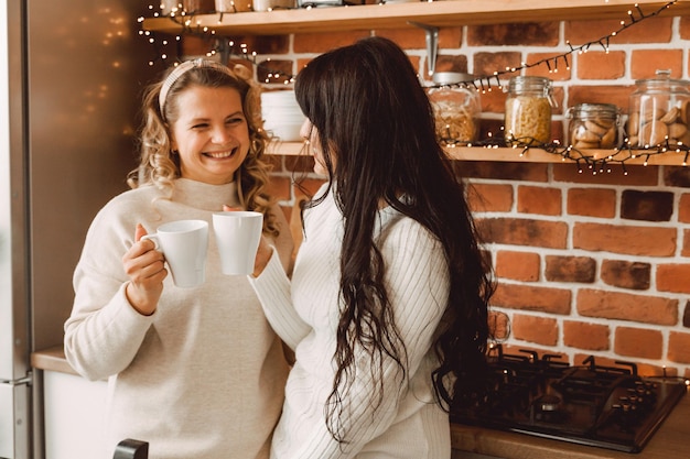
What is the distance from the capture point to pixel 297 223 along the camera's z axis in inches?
95.7

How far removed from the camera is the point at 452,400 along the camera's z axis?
156 centimetres

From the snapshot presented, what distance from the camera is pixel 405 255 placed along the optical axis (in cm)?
142

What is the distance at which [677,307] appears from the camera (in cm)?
207

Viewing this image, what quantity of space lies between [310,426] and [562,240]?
3.06ft

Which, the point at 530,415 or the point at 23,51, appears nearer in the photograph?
the point at 530,415

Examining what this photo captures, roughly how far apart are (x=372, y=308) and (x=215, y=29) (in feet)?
4.24

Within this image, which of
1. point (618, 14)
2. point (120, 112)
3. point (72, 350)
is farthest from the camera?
point (120, 112)

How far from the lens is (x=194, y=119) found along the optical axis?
69.1 inches

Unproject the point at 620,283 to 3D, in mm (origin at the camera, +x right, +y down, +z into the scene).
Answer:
(669, 131, 2117)

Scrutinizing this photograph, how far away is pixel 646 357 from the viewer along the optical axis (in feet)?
6.93

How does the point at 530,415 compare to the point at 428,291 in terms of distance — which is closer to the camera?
the point at 428,291

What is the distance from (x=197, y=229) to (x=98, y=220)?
0.39m

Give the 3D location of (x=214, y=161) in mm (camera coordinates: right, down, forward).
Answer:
(-266, -139, 1772)

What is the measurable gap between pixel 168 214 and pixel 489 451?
789 millimetres

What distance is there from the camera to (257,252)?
1638 mm

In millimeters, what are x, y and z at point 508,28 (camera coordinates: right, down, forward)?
(412, -507, 2189)

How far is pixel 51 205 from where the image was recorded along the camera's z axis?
219 cm

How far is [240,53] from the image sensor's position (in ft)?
8.39

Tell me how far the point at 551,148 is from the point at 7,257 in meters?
1.32

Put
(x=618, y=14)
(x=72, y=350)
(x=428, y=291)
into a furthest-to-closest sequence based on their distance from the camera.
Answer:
(x=618, y=14) → (x=72, y=350) → (x=428, y=291)

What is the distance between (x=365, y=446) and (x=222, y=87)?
78cm

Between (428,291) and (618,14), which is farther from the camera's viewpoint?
(618,14)
